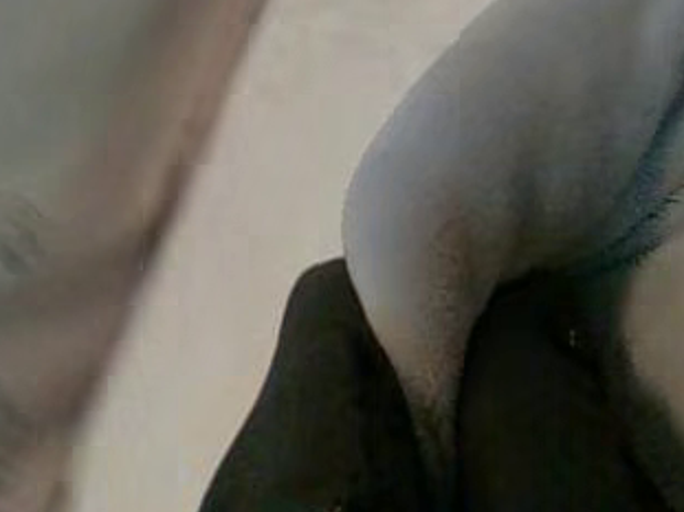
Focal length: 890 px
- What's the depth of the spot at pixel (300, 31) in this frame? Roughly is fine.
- Estimated at 22 in.
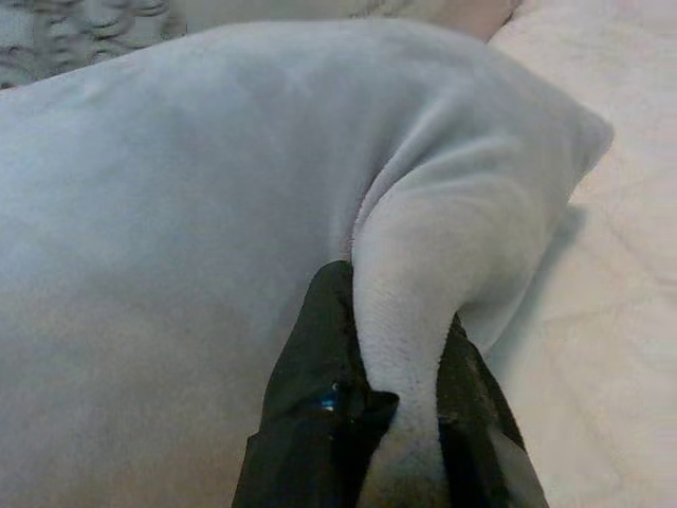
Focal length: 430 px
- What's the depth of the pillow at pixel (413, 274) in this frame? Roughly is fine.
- Estimated at 3 in.
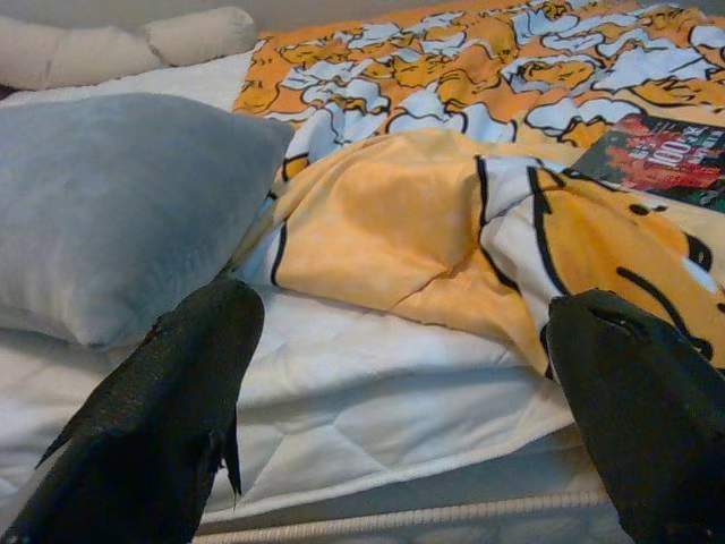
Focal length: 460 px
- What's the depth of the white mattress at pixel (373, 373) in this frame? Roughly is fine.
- Estimated at 12 in.
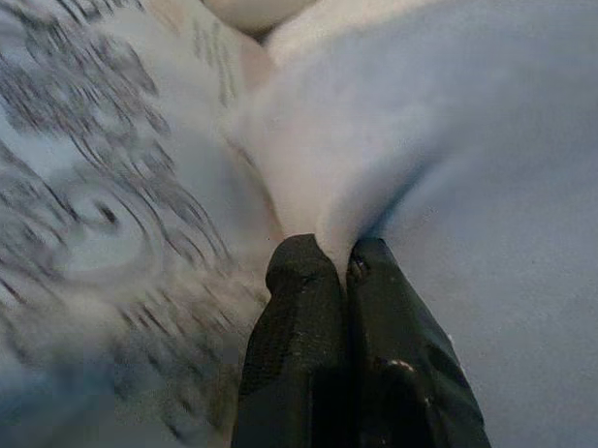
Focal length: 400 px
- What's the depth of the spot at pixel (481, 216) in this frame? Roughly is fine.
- Estimated at 4 in.
